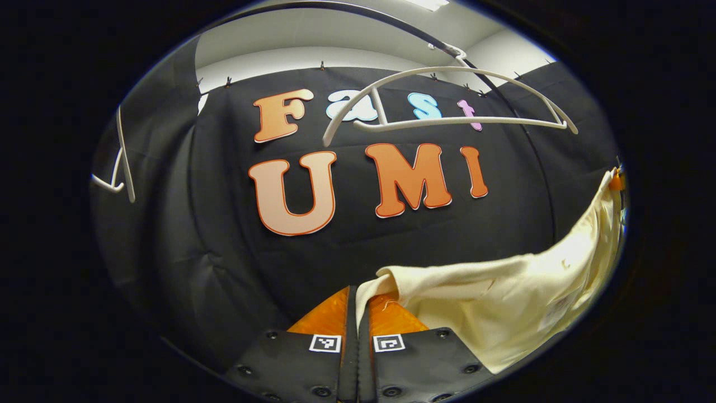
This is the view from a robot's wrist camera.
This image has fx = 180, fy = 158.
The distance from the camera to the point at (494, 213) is 0.57m.
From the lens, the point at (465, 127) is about 0.55m away.
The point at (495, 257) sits 0.57m from the camera.
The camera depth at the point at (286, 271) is 0.46m.
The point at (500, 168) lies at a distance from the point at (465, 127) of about 0.25m.
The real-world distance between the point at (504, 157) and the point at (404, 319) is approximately 0.86m.
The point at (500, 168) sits 0.57m from the camera.
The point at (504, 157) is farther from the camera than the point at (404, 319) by 0.49m.
